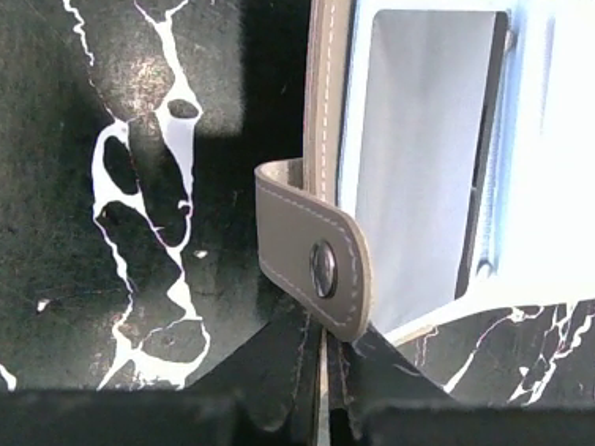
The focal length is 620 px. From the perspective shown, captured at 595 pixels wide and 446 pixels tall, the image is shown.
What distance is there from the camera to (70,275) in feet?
0.491

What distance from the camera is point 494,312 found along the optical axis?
0.695 feet

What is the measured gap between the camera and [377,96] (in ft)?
0.447

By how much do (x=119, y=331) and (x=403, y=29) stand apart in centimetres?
10.1

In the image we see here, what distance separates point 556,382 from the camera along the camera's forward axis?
0.237 m

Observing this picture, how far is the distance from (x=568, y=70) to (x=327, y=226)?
10.4 cm

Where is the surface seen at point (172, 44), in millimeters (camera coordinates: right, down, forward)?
(-29, -41, 143)

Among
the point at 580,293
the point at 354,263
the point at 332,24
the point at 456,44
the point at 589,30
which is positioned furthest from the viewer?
the point at 580,293

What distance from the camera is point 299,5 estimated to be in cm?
15.2

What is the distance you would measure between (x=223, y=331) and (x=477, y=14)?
0.106 meters

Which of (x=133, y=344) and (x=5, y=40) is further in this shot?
(x=133, y=344)

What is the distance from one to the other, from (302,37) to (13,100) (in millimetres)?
68

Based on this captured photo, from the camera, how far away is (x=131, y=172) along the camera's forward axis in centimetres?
14.8

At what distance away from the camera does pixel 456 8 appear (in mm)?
143

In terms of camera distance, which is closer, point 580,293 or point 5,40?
point 5,40

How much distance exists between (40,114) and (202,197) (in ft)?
0.138

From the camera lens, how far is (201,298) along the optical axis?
16.5cm

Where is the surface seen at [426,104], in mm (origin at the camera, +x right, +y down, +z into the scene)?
(31, -29, 147)

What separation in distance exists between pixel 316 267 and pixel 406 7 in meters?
0.061

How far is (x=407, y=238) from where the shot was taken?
0.159 meters

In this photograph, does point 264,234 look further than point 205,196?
No

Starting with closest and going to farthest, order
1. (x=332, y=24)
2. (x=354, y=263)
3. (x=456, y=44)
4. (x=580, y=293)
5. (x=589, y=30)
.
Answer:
(x=354, y=263)
(x=332, y=24)
(x=456, y=44)
(x=589, y=30)
(x=580, y=293)

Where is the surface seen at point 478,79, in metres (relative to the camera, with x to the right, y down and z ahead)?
(0.047, -0.037, 0.157)
